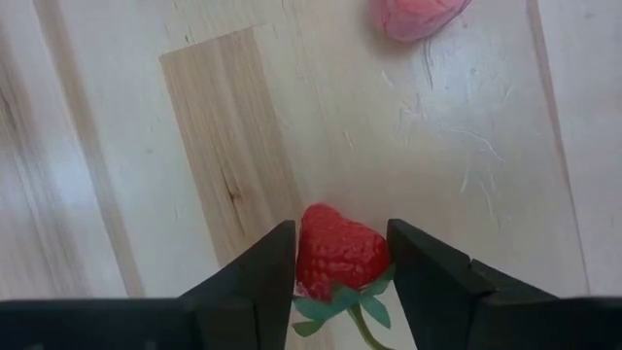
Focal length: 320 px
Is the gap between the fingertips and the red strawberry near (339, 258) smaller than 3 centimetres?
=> yes
